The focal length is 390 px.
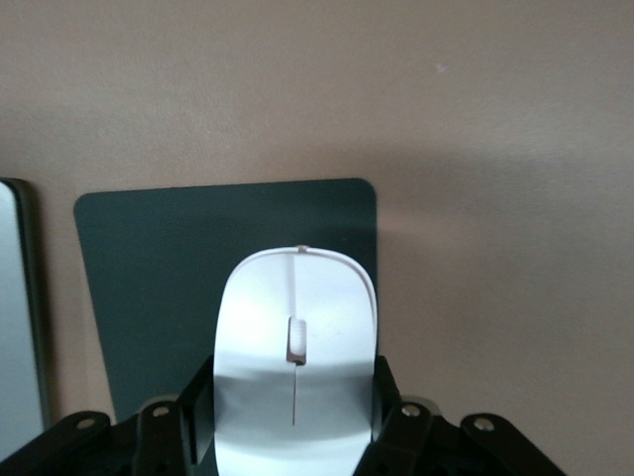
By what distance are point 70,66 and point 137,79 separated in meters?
0.033

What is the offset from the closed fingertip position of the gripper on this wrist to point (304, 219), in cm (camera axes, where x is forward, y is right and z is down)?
(4.7, 0.2, -7.5)

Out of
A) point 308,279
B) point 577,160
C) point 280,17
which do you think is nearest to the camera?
point 308,279

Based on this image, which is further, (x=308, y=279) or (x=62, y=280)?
(x=62, y=280)

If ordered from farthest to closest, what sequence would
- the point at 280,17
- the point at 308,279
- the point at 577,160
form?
1. the point at 577,160
2. the point at 280,17
3. the point at 308,279

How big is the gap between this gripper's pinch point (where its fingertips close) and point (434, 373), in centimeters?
11.1

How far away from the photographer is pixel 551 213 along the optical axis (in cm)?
21.7

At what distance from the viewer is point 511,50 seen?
196mm

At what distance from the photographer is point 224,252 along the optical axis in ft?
0.700

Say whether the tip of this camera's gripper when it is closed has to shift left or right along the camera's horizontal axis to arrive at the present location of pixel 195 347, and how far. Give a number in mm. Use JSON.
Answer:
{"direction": "left", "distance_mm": 63}

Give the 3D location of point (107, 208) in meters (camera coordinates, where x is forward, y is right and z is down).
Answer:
(0.206, -0.115, -0.018)

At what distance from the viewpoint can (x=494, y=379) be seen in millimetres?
239

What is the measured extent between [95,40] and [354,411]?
0.688 ft

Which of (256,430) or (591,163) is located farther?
(591,163)

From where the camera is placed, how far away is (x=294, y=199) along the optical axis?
0.686ft

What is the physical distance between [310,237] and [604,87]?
0.176 metres

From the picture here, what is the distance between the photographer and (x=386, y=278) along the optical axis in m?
0.222

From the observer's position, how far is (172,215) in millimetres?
208

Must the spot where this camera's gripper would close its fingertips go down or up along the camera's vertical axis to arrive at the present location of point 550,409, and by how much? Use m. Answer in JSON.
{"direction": "down", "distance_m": 0.046}

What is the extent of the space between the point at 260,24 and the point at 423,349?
20.1cm

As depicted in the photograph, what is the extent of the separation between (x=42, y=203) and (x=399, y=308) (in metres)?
0.207

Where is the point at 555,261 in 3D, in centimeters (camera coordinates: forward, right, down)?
(22.3, 13.8, 1.1)

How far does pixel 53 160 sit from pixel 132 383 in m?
0.134

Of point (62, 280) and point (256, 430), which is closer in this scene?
point (256, 430)

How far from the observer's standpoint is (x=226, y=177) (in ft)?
0.674

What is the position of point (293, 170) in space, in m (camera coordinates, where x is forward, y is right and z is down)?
(0.206, -0.014, -0.039)

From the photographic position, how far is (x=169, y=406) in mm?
115
